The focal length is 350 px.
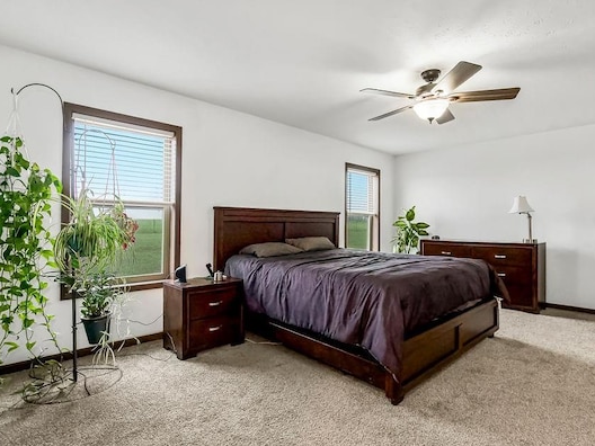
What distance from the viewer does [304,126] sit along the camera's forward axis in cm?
478

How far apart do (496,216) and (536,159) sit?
3.19 ft

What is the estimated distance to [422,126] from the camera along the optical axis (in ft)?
15.4

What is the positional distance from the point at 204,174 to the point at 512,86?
3.19 metres

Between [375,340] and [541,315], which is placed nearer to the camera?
[375,340]

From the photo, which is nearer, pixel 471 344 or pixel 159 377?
pixel 159 377

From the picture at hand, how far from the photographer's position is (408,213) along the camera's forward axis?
5.97 meters

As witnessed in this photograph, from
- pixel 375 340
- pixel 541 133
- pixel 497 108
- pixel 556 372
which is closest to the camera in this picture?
pixel 375 340

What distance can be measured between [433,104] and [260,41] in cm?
151

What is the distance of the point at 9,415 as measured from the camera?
205 cm

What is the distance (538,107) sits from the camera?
3.89 metres

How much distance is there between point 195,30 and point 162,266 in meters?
2.25

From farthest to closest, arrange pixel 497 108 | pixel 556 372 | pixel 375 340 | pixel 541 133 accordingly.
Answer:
pixel 541 133 → pixel 497 108 → pixel 556 372 → pixel 375 340

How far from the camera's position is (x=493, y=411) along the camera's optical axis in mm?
2126

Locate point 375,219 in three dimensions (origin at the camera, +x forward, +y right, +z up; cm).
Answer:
(628, 141, 7)

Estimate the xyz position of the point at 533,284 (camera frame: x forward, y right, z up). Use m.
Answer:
(4.51, 3.05, -0.79)

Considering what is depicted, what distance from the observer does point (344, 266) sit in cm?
300

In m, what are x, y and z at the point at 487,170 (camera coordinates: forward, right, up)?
(5.46, 2.97, 0.82)

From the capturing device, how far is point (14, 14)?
2.24m

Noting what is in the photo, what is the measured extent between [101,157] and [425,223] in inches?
197

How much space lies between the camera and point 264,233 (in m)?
4.30

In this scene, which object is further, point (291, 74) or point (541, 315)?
point (541, 315)

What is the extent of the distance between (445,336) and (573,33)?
233 cm
